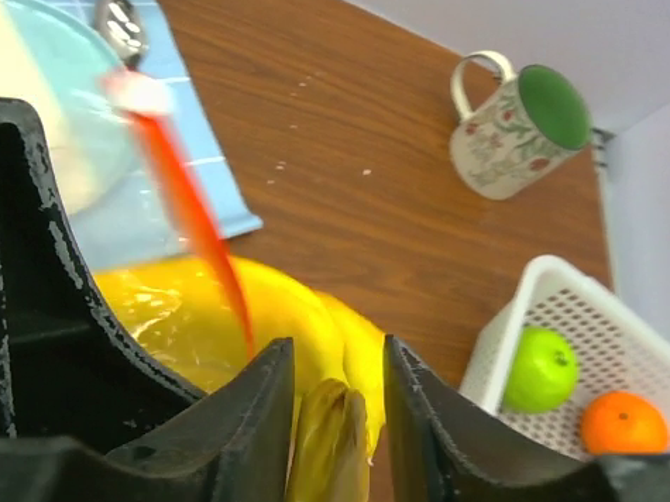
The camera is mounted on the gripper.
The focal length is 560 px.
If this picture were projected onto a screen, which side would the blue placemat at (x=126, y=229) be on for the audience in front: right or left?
left
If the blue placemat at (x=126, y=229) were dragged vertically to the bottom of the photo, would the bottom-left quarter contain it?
yes
